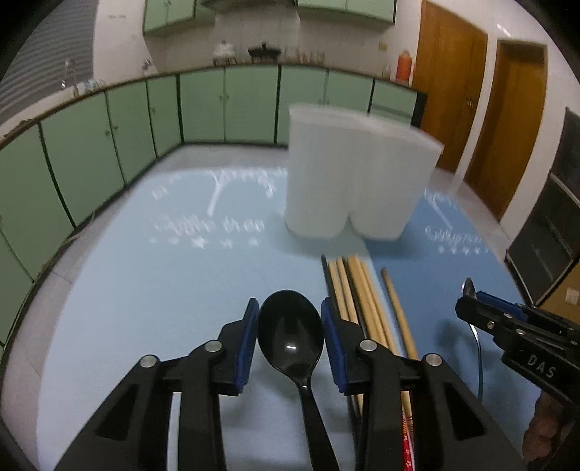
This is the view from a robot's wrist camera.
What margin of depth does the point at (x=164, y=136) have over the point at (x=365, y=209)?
In this image, the point at (x=164, y=136) is behind the point at (x=365, y=209) by roughly 128.1 centimeters.

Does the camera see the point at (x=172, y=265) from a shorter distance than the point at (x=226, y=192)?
yes

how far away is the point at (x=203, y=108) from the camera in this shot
Along the camera's viewing axis, the point at (x=203, y=108) is 158.6 centimeters out.

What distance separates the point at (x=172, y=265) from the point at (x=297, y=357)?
The distance of the point at (x=172, y=265) from the point at (x=297, y=357) is about 15.3 centimeters.

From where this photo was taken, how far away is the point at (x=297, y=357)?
The camera is separated from the point at (x=297, y=357) by 9.7 centimeters.

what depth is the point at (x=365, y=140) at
The range from the camera to the point at (x=365, y=140) is 15.7 centimeters.

